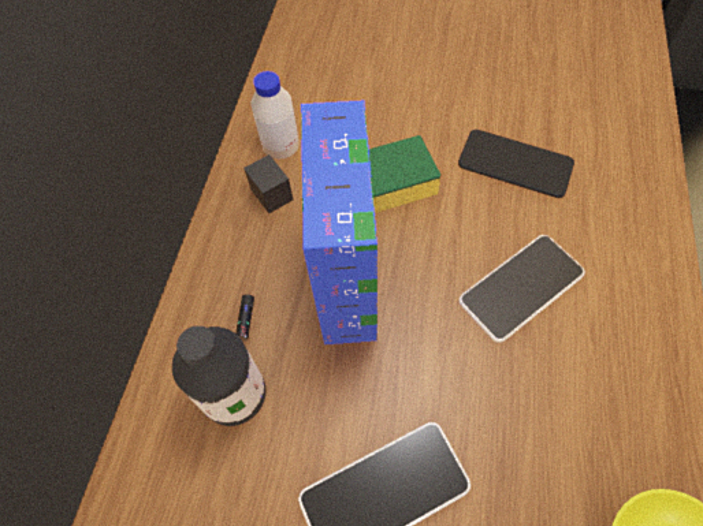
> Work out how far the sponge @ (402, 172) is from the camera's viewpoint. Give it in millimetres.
689
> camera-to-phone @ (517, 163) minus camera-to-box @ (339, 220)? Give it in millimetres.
270
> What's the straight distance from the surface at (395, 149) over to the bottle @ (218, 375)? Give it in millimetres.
358
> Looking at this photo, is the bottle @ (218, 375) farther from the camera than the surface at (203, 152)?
Nope
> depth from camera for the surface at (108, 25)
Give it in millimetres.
1066
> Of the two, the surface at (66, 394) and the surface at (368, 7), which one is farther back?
surface at (66, 394)
